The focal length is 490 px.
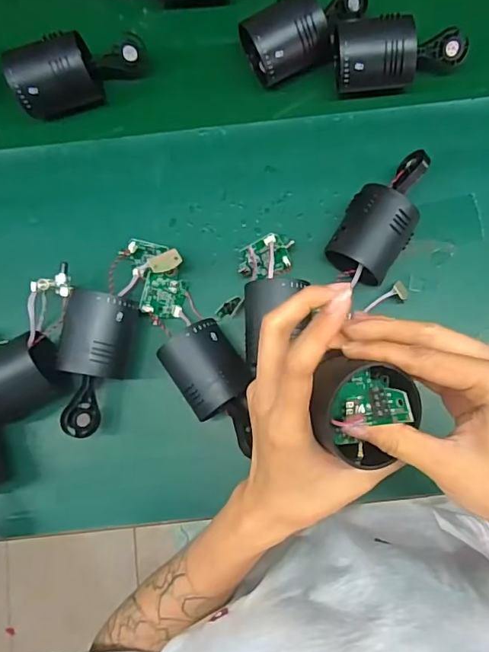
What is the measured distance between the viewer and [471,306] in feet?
1.335

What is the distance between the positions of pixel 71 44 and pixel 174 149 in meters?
0.115

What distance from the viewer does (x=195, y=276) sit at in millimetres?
446

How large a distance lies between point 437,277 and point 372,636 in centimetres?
28.7

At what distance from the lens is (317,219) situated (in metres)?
0.436

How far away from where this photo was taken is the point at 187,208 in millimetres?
461

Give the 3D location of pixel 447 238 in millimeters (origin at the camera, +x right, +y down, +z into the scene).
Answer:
(181, -77, 416)

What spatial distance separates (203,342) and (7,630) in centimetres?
115.2

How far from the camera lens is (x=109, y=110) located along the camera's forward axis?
1.678ft

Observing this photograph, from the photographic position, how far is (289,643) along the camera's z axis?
0.818 ft

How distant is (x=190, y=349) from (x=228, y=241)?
0.399ft

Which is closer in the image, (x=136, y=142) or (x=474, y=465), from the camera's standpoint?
(x=474, y=465)

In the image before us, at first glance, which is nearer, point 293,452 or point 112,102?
point 293,452

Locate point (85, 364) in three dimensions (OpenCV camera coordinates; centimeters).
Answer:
(-12.0, 3.0, 39.1)

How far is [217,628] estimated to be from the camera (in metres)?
0.275

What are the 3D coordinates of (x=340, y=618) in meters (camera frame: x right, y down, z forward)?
(0.054, 0.164, 0.262)

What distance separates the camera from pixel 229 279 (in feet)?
1.455

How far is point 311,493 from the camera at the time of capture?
258 mm

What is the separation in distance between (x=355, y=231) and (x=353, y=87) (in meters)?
0.142

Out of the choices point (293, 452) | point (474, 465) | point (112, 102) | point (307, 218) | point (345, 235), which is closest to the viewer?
point (474, 465)

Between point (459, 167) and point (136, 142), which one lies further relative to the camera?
point (136, 142)

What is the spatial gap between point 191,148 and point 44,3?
71.9cm

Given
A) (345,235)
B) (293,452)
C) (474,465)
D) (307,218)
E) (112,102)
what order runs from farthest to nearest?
1. (112,102)
2. (307,218)
3. (345,235)
4. (293,452)
5. (474,465)
